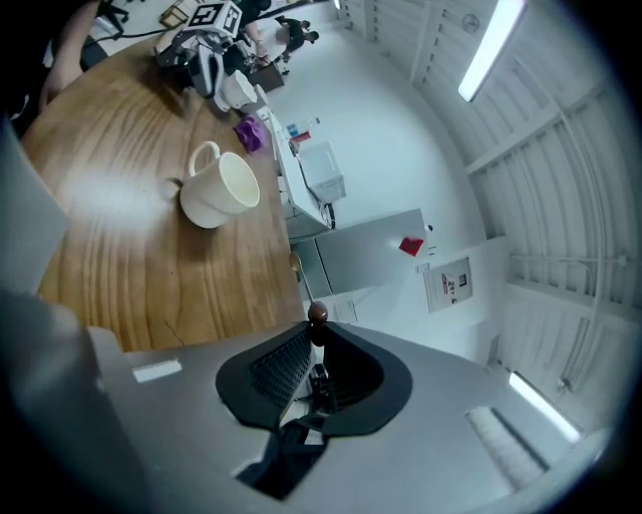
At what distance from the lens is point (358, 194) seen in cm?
153.8

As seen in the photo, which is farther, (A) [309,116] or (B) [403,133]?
(A) [309,116]

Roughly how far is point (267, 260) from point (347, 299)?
1.262 metres

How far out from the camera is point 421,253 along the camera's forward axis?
1005mm

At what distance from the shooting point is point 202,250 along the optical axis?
0.632 feet

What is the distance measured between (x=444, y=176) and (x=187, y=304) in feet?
7.192

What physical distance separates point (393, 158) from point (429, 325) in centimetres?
188.3

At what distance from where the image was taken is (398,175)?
1451mm

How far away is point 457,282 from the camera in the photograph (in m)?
1.249

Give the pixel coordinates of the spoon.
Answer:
(293, 260)

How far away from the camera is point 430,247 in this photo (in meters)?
1.369

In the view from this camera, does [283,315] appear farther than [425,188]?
No

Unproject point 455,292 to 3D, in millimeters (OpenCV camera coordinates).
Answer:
(1426, 416, 1253)

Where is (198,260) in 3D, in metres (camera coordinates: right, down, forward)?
(-0.174, 0.011, 0.182)

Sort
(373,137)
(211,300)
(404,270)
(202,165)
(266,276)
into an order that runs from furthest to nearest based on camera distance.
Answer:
(373,137), (404,270), (266,276), (202,165), (211,300)

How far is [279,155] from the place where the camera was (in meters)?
0.622

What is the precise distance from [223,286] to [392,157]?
6.404ft

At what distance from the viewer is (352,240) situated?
3.569 feet
